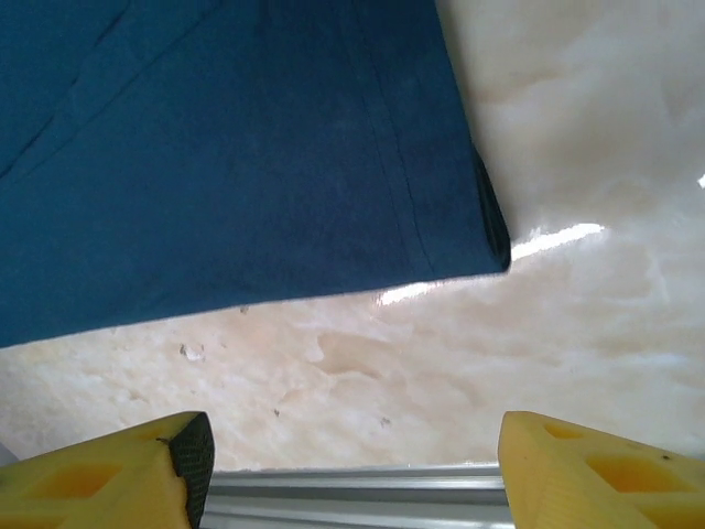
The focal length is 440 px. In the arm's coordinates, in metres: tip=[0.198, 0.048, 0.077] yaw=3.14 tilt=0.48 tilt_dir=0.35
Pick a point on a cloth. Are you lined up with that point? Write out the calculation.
Cloth: pixel (206, 154)
Where the gripper would land: (443, 269)
Gap right in the image ~ -0.091 m
Gap up in the image ~ 0.026 m
Image right, in the arm's axes = (cos(yaw), sin(yaw)) = (cos(3.14), sin(3.14)) = (-1.000, 0.002)
Image up, in the arm's axes = (-sin(yaw), cos(yaw)) = (-0.002, -1.000)
Move = gap right * image right + gap up * image up = -0.091 * (-1.000, 0.002) + 0.026 * (-0.002, -1.000) = (0.091, -0.026) m
New position = tip + move = (0.198, 0.048) + (0.091, -0.026) = (0.289, 0.022) m
Length of the move = sqrt(0.091**2 + (-0.026)**2) = 0.095 m
Lined up (within 0.02 m)? 0.095 >= 0.02, so no
